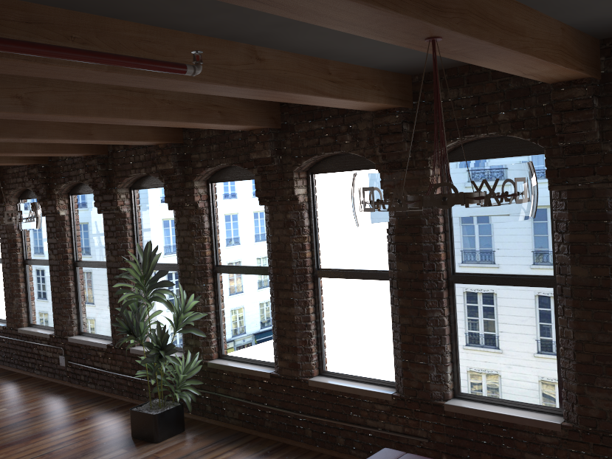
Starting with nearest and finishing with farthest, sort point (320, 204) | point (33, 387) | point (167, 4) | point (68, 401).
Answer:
point (167, 4), point (320, 204), point (68, 401), point (33, 387)

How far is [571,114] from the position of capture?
4.33 meters

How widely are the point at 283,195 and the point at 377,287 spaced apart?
4.20ft

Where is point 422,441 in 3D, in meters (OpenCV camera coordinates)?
(0.98, 1.79, 5.54)

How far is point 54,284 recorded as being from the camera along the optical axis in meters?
9.36

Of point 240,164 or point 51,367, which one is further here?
point 51,367

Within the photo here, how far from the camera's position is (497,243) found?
519cm

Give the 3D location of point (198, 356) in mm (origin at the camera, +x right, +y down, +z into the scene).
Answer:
(-1189, 1396, 7268)

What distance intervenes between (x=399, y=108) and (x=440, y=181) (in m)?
2.81

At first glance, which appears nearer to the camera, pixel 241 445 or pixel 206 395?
pixel 241 445

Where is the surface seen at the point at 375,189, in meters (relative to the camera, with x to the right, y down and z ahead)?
(0.28, -0.16, 2.66)

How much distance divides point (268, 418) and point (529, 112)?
158 inches

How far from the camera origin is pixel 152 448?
6707 mm

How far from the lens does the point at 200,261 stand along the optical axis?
7320 mm

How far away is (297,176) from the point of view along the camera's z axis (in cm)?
625

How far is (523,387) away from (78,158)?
6242mm

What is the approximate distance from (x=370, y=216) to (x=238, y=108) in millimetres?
3415

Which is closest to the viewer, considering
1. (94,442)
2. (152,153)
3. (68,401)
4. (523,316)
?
(523,316)

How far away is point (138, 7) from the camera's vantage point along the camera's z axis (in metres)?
3.04

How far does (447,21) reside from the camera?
2.73 meters

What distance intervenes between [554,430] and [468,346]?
915 mm

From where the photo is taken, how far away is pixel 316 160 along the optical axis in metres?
6.21

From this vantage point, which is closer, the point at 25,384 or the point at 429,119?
the point at 429,119
